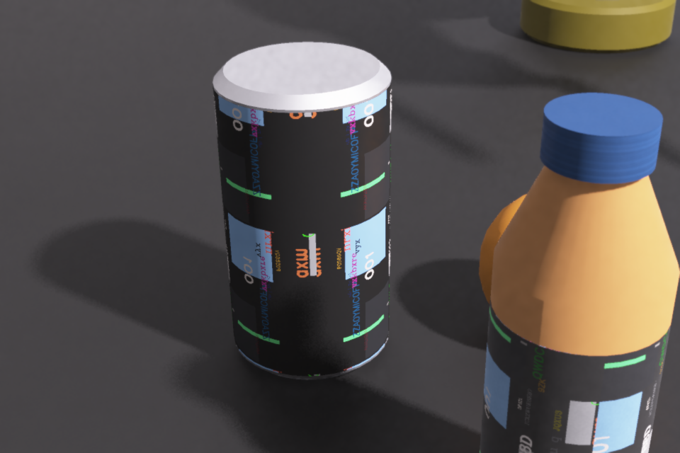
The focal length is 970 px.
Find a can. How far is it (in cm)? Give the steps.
Position in the image: (306, 205)
Edge pixels: (302, 42), (302, 379)
Span in the image = 379 - 42 = 337 px
Physical span ≈ 13.2 cm
Depth = focal length × physical span / span in the image = 970 × 13.2 / 337 = 38.0 cm
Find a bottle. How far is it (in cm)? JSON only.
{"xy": [582, 289], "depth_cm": 25.0}
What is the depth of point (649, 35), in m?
0.734
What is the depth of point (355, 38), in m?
0.780
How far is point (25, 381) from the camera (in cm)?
39.3
